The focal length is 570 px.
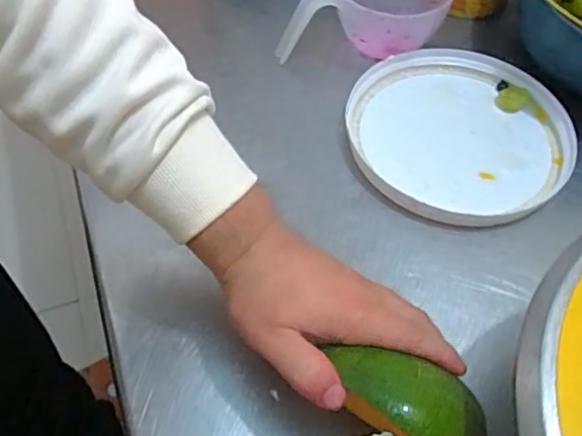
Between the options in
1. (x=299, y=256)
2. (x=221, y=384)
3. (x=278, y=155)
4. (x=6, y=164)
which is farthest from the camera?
(x=6, y=164)

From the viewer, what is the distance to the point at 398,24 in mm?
532

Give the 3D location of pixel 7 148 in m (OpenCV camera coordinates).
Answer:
(-0.669, -0.165, 1.401)

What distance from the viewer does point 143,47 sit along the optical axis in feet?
1.054

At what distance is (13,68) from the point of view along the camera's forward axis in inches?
12.02

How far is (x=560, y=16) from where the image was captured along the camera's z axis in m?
0.494

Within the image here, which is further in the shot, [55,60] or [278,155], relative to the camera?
[278,155]

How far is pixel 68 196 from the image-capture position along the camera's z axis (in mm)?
1431

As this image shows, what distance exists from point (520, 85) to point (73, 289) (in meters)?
1.133

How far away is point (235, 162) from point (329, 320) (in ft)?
0.372

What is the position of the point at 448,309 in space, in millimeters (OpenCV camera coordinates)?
(122, 70, 435)

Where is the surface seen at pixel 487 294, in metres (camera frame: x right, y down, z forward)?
(0.152, 0.059, 0.436)

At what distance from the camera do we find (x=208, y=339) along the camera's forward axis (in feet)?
1.385

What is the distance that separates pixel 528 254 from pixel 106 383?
0.994 m

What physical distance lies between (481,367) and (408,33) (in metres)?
0.318

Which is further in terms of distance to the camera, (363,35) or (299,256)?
(363,35)

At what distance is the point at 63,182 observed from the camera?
1.434 m

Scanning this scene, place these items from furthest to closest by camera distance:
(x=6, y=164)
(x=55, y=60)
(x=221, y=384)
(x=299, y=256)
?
(x=6, y=164), (x=221, y=384), (x=299, y=256), (x=55, y=60)

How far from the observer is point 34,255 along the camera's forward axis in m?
1.382

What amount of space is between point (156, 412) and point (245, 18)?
0.531 meters

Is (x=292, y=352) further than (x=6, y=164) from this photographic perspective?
No

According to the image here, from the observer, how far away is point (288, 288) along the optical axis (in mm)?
337

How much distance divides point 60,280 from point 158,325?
1039 mm
